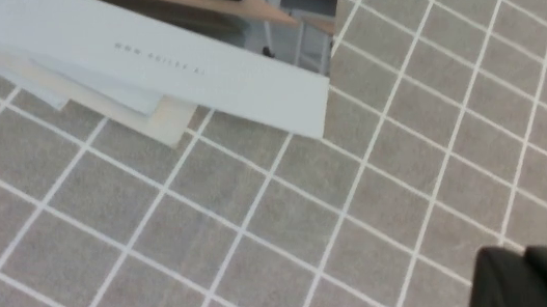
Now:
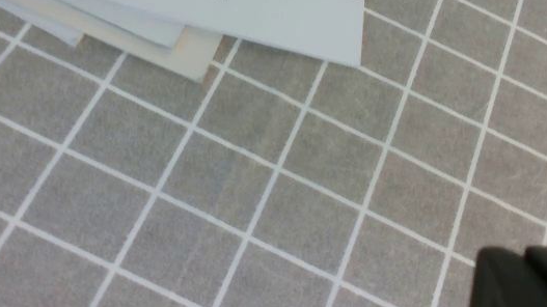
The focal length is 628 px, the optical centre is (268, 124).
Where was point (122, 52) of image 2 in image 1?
[104, 117]
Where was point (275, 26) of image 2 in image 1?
[246, 99]
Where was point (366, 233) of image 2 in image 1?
[321, 295]
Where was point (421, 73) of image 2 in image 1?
[378, 147]
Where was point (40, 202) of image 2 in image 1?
[18, 255]
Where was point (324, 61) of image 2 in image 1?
[289, 133]
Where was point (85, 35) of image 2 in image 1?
[70, 100]
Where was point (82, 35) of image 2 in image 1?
[67, 100]
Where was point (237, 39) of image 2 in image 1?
[210, 110]
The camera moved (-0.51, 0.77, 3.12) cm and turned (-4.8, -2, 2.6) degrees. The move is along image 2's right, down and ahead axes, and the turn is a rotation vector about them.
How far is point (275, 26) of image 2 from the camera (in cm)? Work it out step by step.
In image 1: (246, 99)
Lens distortion: small
Corrected for the turn = (246, 99) rotated by (4.8, 2, -2.6) degrees = (266, 47)
Parallax in y = 47 - 26 = 21 px
Pixels from centre = 47 - 124 = -77 px
Depth = (focal length * move down - pixels from centre * move ahead) / parallax = (628 * 0.77 - (-77) * 3.12) / 21 = (483.56 - (-240.24)) / 21 = 723.8 / 21 = 34.5 cm
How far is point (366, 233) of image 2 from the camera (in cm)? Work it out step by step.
In image 1: (321, 295)
Lens distortion: small
Corrected for the turn = (321, 295) rotated by (4.8, 2, -2.6) degrees = (348, 237)
Parallax in x = 348 - 366 = -18 px
Pixels from centre = 348 - 268 = 80 px
Depth = (focal length * move right - pixels from centre * move ahead) / parallax = (628 * (-0.51) - 80 * 3.12) / (-18) = (-320.28 - 249.6) / (-18) = -569.88 / (-18) = 31.7 cm
